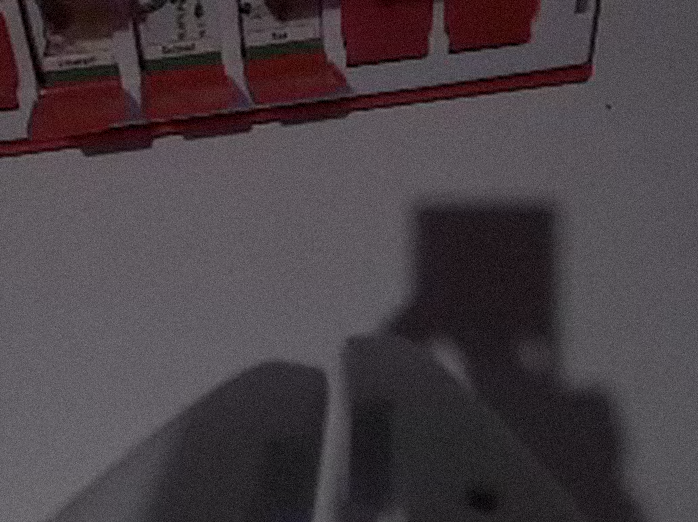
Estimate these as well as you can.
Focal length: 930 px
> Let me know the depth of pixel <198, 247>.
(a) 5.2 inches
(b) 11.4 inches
b
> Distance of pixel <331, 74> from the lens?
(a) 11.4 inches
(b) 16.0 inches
a
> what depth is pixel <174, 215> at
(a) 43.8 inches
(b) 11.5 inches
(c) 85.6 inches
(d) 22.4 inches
b
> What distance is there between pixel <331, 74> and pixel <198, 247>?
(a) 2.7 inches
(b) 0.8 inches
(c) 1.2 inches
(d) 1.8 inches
a
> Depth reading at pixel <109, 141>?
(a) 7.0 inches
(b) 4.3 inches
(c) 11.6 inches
c
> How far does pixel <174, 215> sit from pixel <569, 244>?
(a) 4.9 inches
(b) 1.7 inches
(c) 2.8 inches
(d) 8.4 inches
a
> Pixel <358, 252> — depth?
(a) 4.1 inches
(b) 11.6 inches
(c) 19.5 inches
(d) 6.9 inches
b
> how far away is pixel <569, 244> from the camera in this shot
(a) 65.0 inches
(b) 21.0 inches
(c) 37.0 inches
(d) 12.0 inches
d
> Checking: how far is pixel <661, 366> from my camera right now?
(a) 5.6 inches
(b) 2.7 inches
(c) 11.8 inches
c
